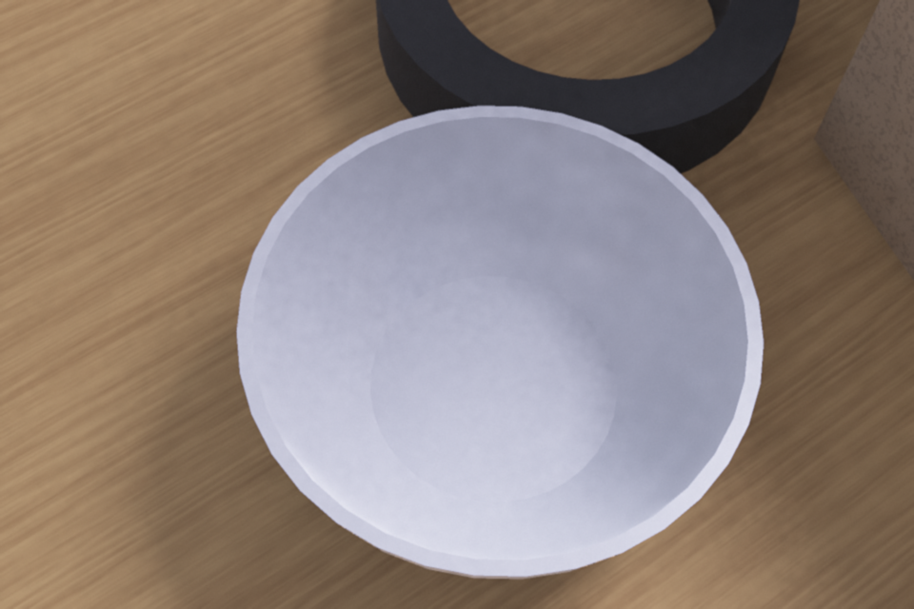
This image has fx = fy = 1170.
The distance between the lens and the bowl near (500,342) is 27 cm.
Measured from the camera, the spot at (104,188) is 29 cm away.
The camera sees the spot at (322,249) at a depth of 26 cm.
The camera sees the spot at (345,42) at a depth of 32 cm.
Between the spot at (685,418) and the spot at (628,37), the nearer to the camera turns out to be the spot at (685,418).
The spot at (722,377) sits 24 cm from the camera.
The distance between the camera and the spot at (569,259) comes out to 28 cm.
